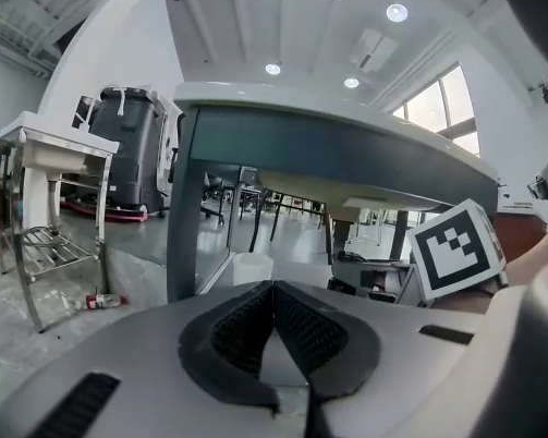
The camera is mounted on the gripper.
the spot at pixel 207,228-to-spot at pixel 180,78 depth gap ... 1.2 m
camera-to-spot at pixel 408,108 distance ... 3.9 m
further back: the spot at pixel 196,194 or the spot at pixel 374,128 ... The spot at pixel 196,194
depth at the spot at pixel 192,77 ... 5.2 m
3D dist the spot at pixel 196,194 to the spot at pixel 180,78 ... 4.3 m
